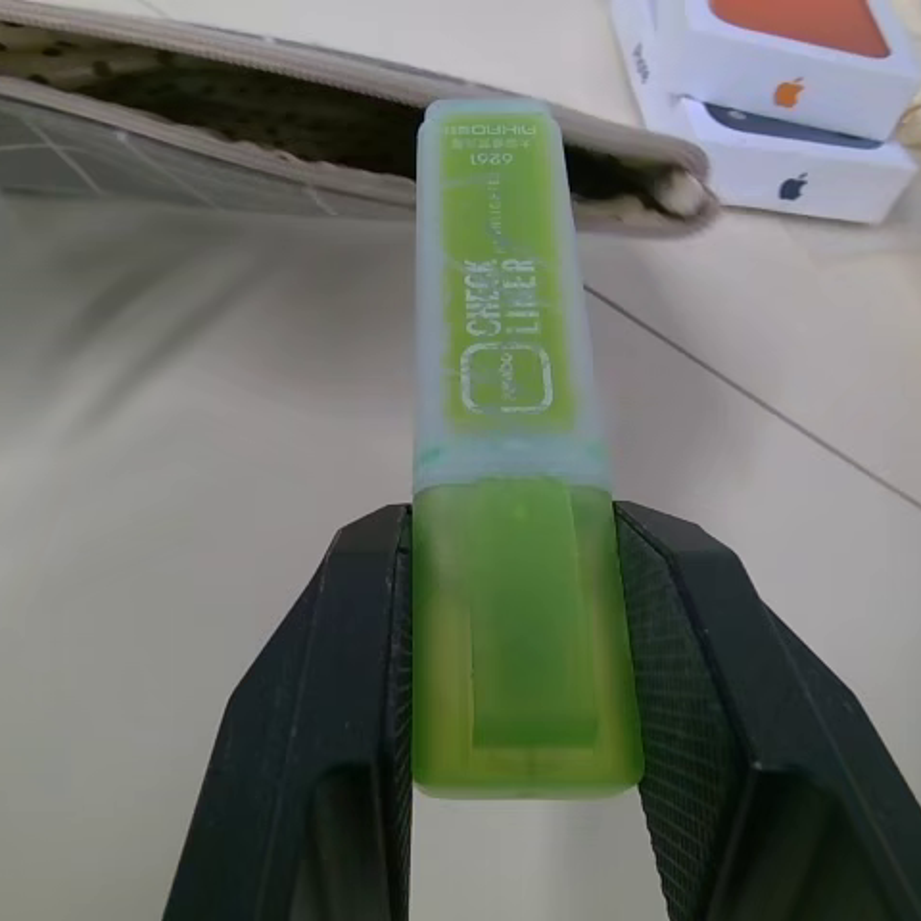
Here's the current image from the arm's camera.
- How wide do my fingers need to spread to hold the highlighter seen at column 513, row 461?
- roughly 24 millimeters
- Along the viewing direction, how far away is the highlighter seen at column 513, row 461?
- roughly 91 millimeters
